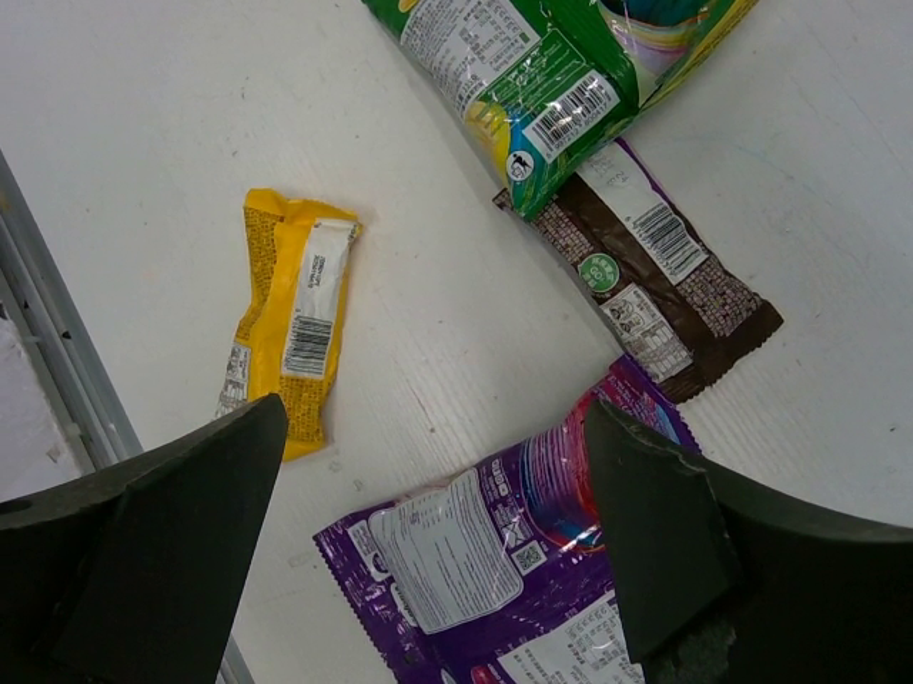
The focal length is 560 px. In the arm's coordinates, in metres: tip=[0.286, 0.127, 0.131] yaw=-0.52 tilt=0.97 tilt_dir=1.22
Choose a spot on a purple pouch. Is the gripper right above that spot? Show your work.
Purple pouch: pixel (474, 577)
Going straight down, the gripper lands at: (499, 400)
Offset right in the image ≈ -0.005 m
Offset up in the image ≈ -0.071 m
Image right, in the arm's axes = (cos(yaw), sin(yaw)) = (cos(-0.52), sin(-0.52)) = (0.868, -0.497)
Image up, in the arm's axes = (-sin(yaw), cos(yaw)) = (0.497, 0.868)
Move = offset right * image right + offset up * image up = -0.005 * (0.868, -0.497) + (-0.071) * (0.497, 0.868) = (-0.040, -0.059) m
Goal = tip + move = (0.286, 0.127) + (-0.040, -0.059) = (0.246, 0.068) m
Distance to move = sqrt((-0.040)^2 + (-0.059)^2) = 0.071 m
Lined up (within 0.02 m)? 0.071 >= 0.02, so no
